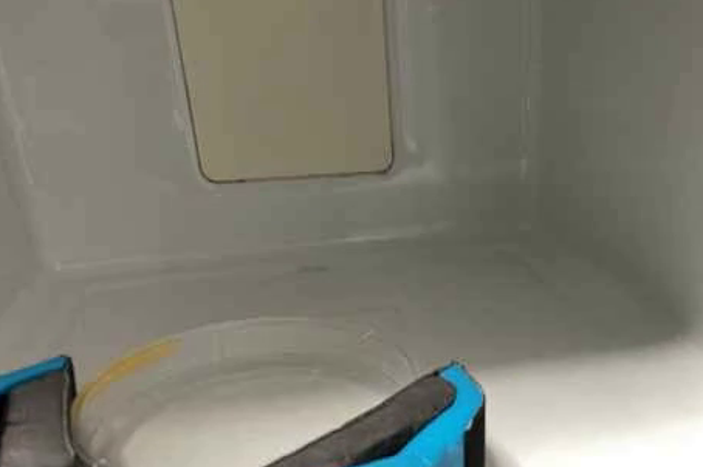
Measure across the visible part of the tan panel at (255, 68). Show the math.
True size ≈ 10.1 cm
Endpoints: (183, 73), (387, 61)
Size in the image = √((387 - 183)² + (73 - 61)²) = 204 px
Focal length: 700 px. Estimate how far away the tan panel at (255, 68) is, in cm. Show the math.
Depth = focal length · true size / size in the image = 700 · 10.1 / 204 = 34.7 cm
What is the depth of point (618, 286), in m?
0.305
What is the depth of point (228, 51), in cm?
34.5
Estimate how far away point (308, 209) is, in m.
0.379
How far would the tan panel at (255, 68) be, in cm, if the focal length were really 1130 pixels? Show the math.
Depth = focal length · true size / size in the image = 1130 · 10.1 / 204 = 55.9 cm
